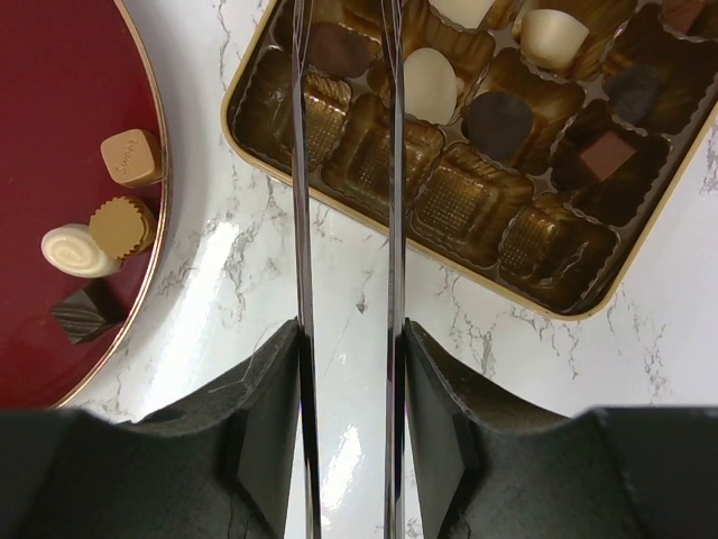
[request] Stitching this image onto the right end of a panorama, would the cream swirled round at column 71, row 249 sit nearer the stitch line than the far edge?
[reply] yes
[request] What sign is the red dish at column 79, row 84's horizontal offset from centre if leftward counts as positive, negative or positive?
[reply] positive
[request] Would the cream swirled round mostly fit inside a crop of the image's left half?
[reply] yes
